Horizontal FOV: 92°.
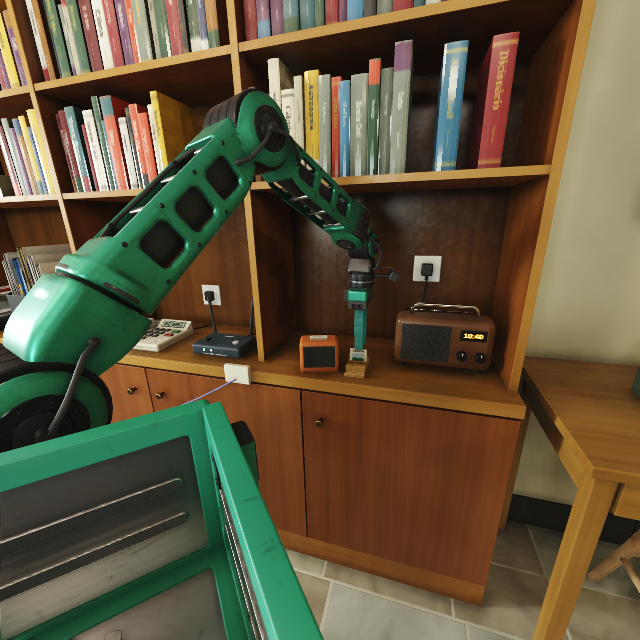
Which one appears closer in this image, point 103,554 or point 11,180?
point 103,554

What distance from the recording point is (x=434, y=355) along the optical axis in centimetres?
88.2

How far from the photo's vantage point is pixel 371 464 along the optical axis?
2.946ft

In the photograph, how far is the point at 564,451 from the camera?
734 mm

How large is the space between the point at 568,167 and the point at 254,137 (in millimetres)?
892

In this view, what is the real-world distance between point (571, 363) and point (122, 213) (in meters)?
1.213

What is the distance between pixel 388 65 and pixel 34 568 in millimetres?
1100

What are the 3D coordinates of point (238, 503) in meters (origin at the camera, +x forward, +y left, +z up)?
(0.170, 0.044, -0.100)

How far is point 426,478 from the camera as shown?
85.9cm

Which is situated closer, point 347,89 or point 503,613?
point 347,89

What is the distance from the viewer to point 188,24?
2.553 ft

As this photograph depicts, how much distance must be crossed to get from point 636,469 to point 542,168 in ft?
1.961

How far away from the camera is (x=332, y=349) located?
2.851 ft

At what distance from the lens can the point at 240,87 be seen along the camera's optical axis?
749 millimetres

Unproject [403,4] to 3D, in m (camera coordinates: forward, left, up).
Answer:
(0.641, -0.172, 0.651)

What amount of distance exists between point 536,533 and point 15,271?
2.231 metres

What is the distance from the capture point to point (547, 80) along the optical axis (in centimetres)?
68.0

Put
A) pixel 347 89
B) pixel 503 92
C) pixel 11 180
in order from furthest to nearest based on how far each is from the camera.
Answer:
pixel 11 180 > pixel 347 89 > pixel 503 92

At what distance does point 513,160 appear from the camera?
872 millimetres

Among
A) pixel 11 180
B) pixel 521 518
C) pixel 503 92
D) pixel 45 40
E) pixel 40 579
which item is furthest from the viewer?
pixel 521 518

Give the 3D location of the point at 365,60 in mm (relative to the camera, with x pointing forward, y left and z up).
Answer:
(782, -115, 653)

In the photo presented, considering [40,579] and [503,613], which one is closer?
[40,579]

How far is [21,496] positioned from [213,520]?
0.147m
